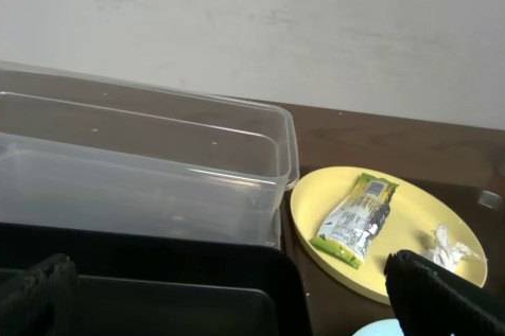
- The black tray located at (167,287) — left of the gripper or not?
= yes
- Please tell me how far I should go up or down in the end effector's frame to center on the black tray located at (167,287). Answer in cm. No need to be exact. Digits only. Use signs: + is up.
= -14
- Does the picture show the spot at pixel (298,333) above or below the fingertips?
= below
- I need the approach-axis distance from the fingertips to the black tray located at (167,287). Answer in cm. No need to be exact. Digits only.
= 12
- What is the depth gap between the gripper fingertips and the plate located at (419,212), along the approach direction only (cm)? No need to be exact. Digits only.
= 24
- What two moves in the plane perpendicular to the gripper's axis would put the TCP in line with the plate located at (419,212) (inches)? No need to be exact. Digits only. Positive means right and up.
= (8, -6)
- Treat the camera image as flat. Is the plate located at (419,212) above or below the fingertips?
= above
